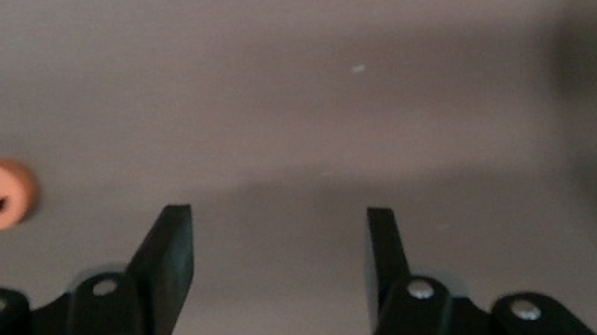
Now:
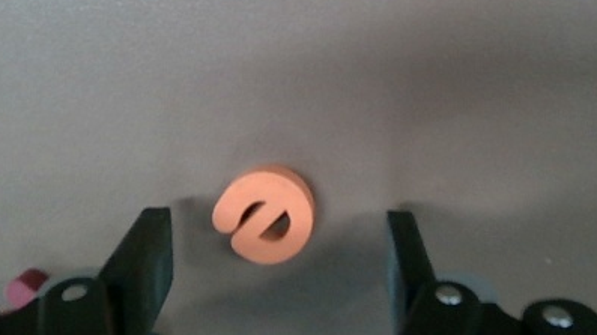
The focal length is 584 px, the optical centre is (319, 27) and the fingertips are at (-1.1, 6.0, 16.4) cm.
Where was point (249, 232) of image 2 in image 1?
out of view
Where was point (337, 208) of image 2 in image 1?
[52, 190]
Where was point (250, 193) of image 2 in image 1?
out of view
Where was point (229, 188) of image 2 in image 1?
out of view
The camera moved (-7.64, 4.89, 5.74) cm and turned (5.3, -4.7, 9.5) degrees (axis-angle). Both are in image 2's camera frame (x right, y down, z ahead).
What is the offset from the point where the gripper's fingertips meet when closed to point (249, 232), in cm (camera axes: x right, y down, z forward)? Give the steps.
Match in image 1: out of view, so can't triangulate
Depth by eye: about 15.8 cm
Right of the camera = (x - centre x) * depth / focal length = (249 - 319) * 15.8 / 584 = -1.9 cm
Down from the camera = (y - centre y) * depth / focal length = (232 - 27) * 15.8 / 584 = 5.5 cm
Offset = (right, down, depth) - fingertips = (-1.9, 5.5, 15.8) - (-1.1, 6.0, 16.4) = (-0.8, -0.5, -0.6) cm
Between the fingers? yes
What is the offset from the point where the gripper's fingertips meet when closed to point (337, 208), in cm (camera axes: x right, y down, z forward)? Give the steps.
Match in image 1: (52, 190)
Lens distortion: small
With the camera's turn undone = (52, 190) rotated by (-5.3, 4.7, -9.5) degrees = (135, 282)
Parallax in x = 135 - 337 = -202 px
Pixels from centre = 135 - 319 = -184 px
Depth = (focal length * move right - pixels from centre * move ahead) / parallax = (584 * (-7.64) - (-184) * 5.74) / (-202) = (-4461.76 - (-1056.16)) / (-202) = -3405.6 / (-202) = 16.9 cm
Right of the camera = (x - centre x) * depth / focal length = (337 - 319) * 16.9 / 584 = 0.5 cm
Down from the camera = (y - centre y) * depth / focal length = (208 - 27) * 16.9 / 584 = 5.2 cm
Offset = (right, down, depth) - fingertips = (0.5, 5.2, 16.9) - (-1.1, 6.0, 16.4) = (1.6, -0.8, 0.5) cm
Between the fingers? yes
